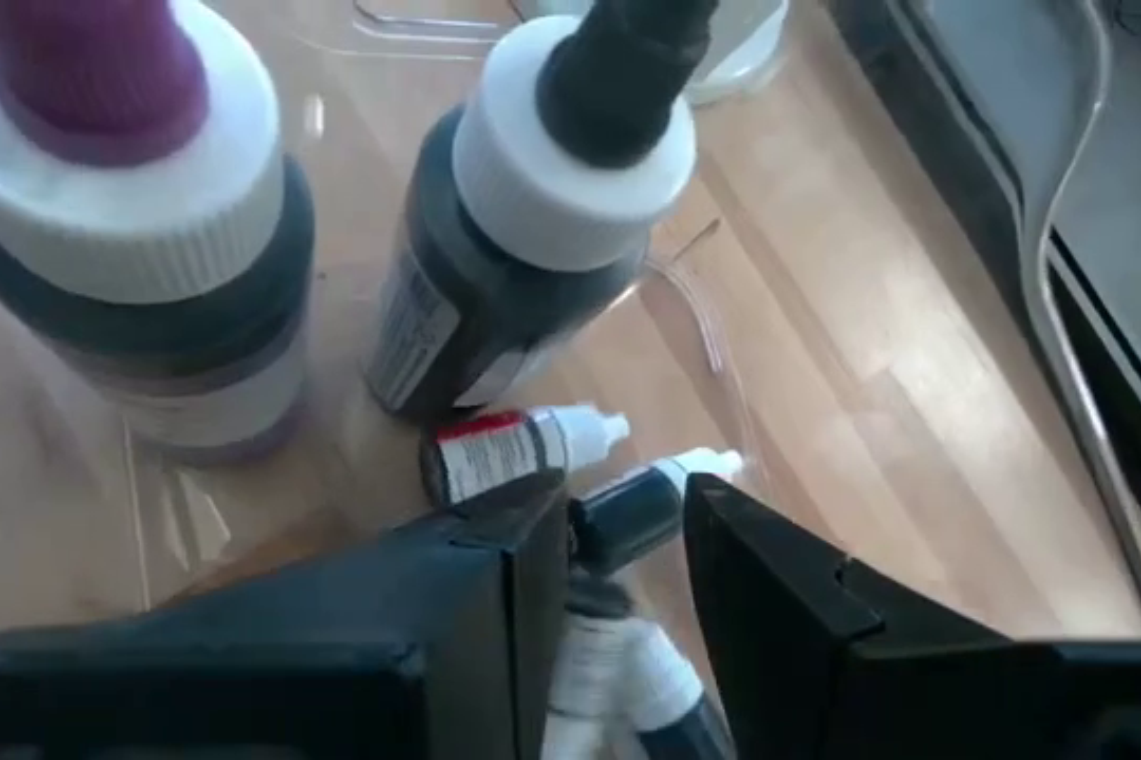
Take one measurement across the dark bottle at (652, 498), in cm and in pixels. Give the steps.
Actual span ≈ 1.8 cm
Edge pixels: (638, 469), (672, 537)
Span in pixels = √((672 − 638)² + (537 − 469)²) = 76 px
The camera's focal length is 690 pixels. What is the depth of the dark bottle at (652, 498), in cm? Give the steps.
Distance from the camera = focal length × actual span / span in pixels = 690 × 1.8 / 76 = 16.3 cm
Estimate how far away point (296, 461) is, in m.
0.152
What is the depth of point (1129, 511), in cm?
24.2
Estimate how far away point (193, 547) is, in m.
0.140
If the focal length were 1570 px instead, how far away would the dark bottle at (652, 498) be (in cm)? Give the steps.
Distance from the camera = focal length × actual span / span in pixels = 1570 × 1.8 / 76 = 37.2 cm
